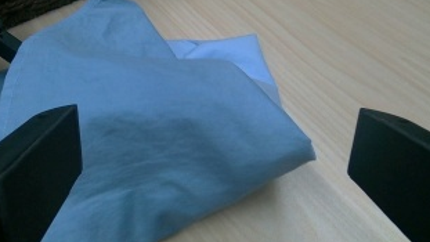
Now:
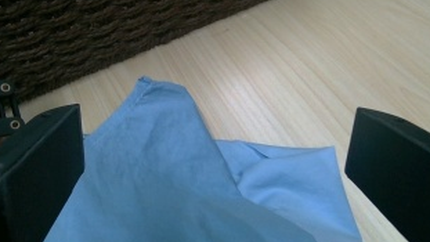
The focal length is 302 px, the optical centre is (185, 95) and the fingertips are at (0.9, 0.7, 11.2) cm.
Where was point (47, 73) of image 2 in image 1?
[17, 2]
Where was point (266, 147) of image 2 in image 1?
[203, 41]
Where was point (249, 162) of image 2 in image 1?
[189, 49]
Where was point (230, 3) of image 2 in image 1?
out of view
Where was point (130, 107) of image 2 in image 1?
[90, 7]
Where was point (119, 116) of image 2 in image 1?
[81, 13]
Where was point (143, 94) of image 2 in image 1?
out of view
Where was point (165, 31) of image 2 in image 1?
out of view
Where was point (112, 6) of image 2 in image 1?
out of view
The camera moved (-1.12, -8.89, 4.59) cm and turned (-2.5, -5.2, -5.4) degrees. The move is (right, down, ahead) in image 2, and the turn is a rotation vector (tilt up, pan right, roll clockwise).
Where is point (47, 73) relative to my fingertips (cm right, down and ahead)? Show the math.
In image 1: (17, 2)
Lens distortion: small
Without the rotation = (17, 2) rotated by (2.5, 5.2, 5.4) degrees = (59, -22)
Parallax in y = -22 − 73 = -95 px
Pixels from centre = -22 − 95 = -117 px
Depth = (focal length × move down − pixels from centre × move ahead) ÷ parallax = (302 × (-8.89) − (-117) × 4.59) ÷ (-95) = (-2684.78 − (-537.03)) ÷ (-95) = -2147.75 ÷ (-95) = 22.6 cm
Right of the camera = (x − centre x) × depth ÷ focal length = (47 − 185) × 22.6 ÷ 302 = -10.3 cm
Down from the camera = (y − centre y) × depth ÷ focal length = (73 − 95) × 22.6 ÷ 302 = -1.6 cm
Offset = (right, down, depth) − fingertips = (-10.3, -1.6, 22.6) − (0.9, 0.7, 11.2) = (-11.2, -2.3, 11.4) cm
Between the fingers? no
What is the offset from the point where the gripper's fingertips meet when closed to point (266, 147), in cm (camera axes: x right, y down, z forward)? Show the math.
In image 1: (203, 41)
Lens distortion: small
Without the rotation = (203, 41) rotated by (2.5, 5.2, 5.4) degrees = (237, 30)
Parallax in y = 30 − 147 = -117 px
Pixels from centre = 30 − 95 = -65 px
Depth = (focal length × move down − pixels from centre × move ahead) ÷ parallax = (302 × (-8.89) − (-65) × 4.59) ÷ (-117) = (-2684.78 − (-298.35)) ÷ (-117) = -2386.43 ÷ (-117) = 20.4 cm
Right of the camera = (x − centre x) × depth ÷ focal length = (266 − 185) × 20.4 ÷ 302 = 5.5 cm
Down from the camera = (y − centre y) × depth ÷ focal length = (147 − 95) × 20.4 ÷ 302 = 3.5 cm
Offset = (right, down, depth) − fingertips = (5.5, 3.5, 20.4) − (0.9, 0.7, 11.2) = (4.6, 2.8, 9.2) cm
Between the fingers? no
